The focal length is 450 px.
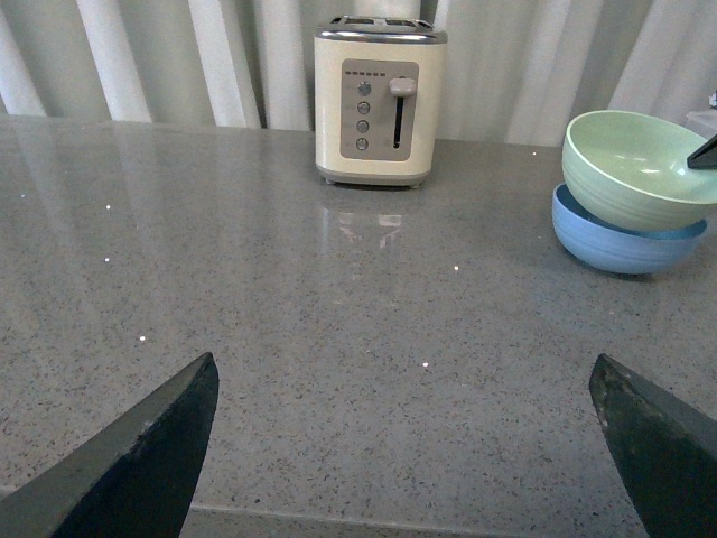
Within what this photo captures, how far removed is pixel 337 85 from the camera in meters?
0.495

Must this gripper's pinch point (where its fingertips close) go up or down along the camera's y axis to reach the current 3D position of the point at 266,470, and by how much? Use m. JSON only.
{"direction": "down", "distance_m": 0.083}

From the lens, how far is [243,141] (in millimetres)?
732

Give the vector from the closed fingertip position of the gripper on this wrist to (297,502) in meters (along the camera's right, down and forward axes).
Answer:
(-0.039, 0.093, 0.122)

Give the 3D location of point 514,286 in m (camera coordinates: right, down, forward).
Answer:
(0.139, 0.009, 0.397)

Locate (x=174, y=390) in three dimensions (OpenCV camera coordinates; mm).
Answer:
(-34, 22, 83)

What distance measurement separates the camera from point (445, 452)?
252 millimetres

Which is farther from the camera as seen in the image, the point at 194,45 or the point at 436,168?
the point at 194,45

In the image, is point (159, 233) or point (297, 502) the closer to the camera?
point (297, 502)

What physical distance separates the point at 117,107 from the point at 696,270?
890mm

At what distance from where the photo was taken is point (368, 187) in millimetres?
583

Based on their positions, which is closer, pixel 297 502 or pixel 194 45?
pixel 297 502

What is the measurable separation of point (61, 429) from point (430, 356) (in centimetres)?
23.3

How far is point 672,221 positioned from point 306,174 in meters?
0.429

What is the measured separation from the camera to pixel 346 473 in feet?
0.782

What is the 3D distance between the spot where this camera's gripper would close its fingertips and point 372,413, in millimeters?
182

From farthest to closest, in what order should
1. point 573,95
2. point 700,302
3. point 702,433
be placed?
1. point 573,95
2. point 700,302
3. point 702,433

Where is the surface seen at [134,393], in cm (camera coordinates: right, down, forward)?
(-14.0, 7.4, 27.9)

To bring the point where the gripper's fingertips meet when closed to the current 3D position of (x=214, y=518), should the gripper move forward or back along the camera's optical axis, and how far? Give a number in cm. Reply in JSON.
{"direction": "forward", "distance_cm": 11.6}

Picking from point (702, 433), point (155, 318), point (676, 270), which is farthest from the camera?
point (676, 270)

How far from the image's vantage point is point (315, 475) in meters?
0.236

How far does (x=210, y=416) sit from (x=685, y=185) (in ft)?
1.574

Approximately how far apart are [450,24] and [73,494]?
0.742 m

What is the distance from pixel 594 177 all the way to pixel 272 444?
31.0cm

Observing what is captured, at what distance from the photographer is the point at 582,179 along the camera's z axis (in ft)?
1.209

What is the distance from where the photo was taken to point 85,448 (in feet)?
0.227

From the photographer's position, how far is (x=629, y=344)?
0.337 m
